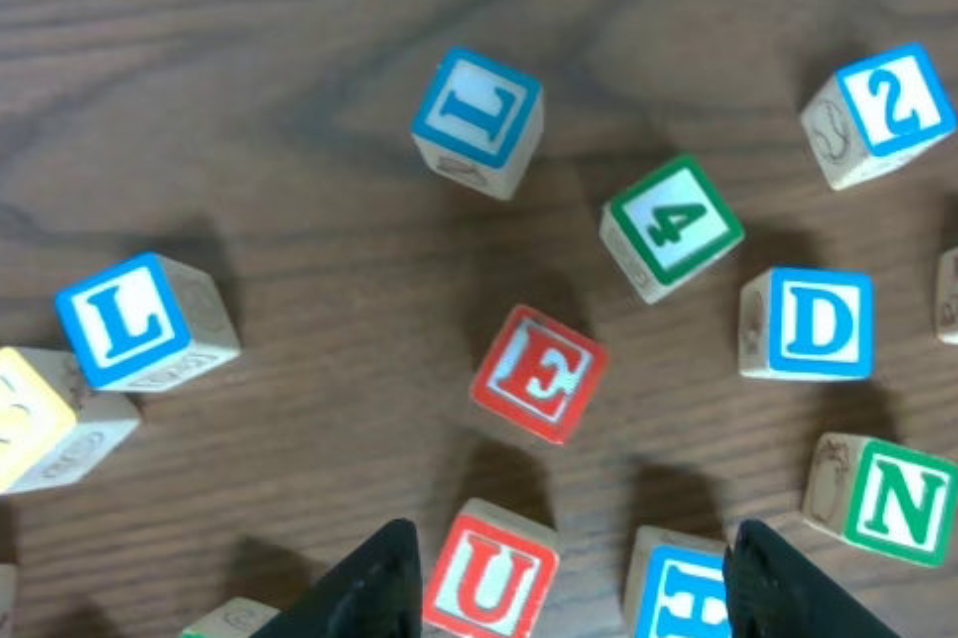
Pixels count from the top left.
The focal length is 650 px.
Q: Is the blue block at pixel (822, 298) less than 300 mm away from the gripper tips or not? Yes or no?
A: Yes
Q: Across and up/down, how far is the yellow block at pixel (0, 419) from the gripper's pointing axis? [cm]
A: 15.2 left, then 2.5 down
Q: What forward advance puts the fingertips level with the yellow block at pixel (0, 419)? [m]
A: 0.073
